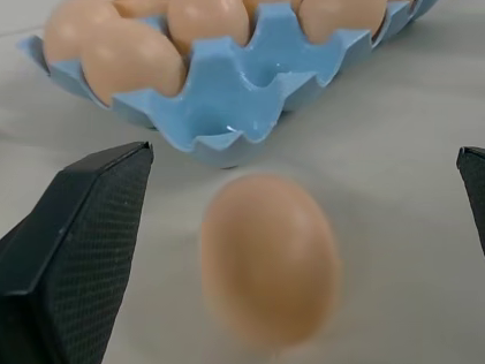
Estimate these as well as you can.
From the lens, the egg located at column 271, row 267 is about 12cm away.
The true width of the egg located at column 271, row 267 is 4cm.
